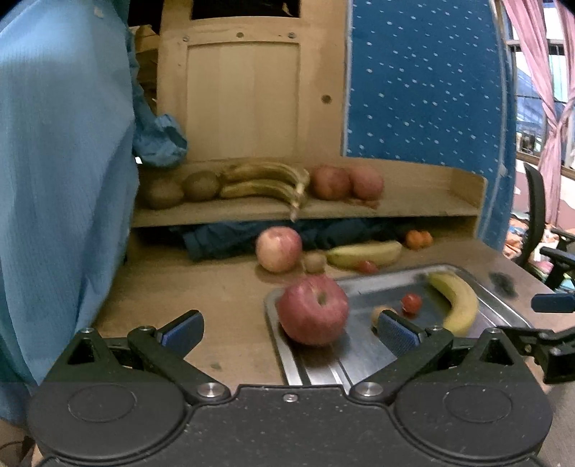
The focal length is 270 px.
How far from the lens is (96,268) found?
246 mm

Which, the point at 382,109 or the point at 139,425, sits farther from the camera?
the point at 382,109

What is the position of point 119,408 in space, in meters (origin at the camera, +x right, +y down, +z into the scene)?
(-0.038, 0.036, 0.043)

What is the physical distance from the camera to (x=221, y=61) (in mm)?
382

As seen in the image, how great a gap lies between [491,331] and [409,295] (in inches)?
8.46

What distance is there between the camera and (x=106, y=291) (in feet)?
0.832

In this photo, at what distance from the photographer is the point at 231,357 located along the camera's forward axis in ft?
0.738

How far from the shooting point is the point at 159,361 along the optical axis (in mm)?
72

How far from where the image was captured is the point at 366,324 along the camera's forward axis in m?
0.270

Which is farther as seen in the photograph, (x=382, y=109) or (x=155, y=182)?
(x=382, y=109)

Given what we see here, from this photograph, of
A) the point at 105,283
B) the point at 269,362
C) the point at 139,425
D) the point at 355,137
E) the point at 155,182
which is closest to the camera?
the point at 139,425

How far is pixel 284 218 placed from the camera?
0.398m

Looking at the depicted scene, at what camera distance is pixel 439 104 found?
459mm

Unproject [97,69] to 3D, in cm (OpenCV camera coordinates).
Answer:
(-24.0, -22.2, 21.3)

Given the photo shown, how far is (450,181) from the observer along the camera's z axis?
0.541 m

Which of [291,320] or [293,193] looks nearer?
[291,320]

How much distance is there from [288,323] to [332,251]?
0.585ft

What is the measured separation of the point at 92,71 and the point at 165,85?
0.188 metres

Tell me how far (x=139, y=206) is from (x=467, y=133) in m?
0.693

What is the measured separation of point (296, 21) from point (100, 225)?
1.503 ft

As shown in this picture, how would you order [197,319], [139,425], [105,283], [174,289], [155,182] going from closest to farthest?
[139,425], [197,319], [105,283], [174,289], [155,182]

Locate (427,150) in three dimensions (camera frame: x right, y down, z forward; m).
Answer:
(0.309, -0.218, 0.520)

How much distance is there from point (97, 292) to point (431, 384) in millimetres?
310
